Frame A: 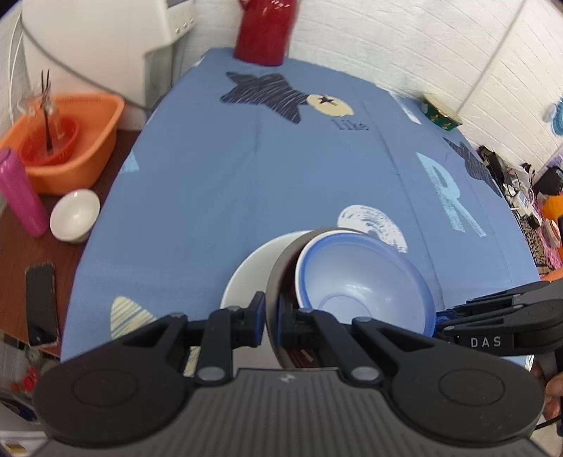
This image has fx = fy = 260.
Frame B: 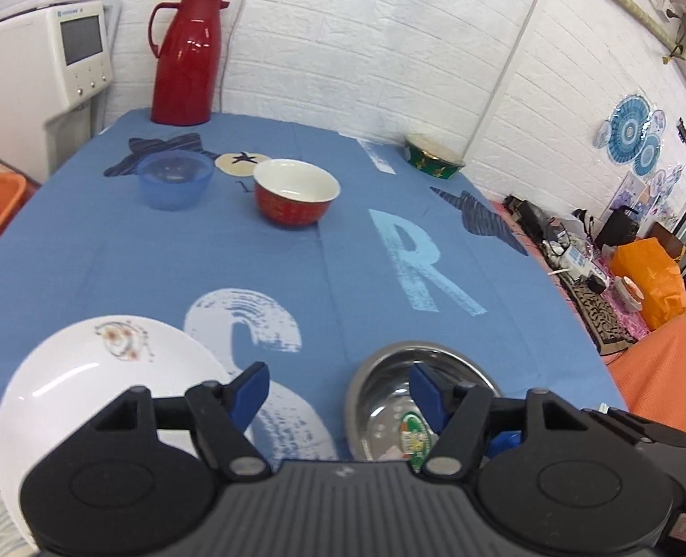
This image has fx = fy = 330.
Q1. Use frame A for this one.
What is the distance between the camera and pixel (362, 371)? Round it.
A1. 6 centimeters.

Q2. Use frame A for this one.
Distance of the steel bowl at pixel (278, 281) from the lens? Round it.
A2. The steel bowl at pixel (278, 281) sits about 15 centimeters away.

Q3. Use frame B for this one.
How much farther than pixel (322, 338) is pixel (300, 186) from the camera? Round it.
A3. Estimated 14 centimeters.

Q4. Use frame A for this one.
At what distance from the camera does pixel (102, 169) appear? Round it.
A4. I'd say 45 centimeters.

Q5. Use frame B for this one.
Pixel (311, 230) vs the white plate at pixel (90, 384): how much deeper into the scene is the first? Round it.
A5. 24 centimeters.

